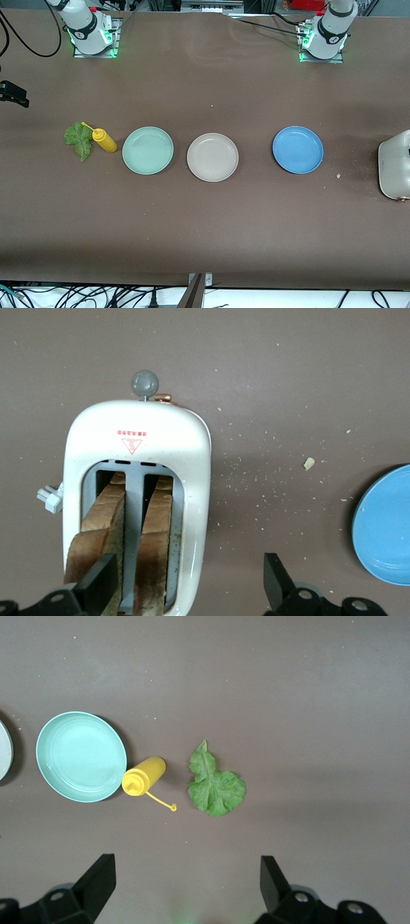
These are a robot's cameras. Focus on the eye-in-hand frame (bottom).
How far forward is the lettuce at pixel column 214, row 785, measured from the fingertips along where the gripper points? Use a full sentence. Answer: The approach depth from the fingertips to the lettuce at pixel column 214, row 785 is about 0.381 m.
Relative to the hand, does the lettuce at pixel column 214, row 785 fall on the left or right? Use a full sentence. Answer: The lettuce at pixel column 214, row 785 is positioned to the gripper's right.
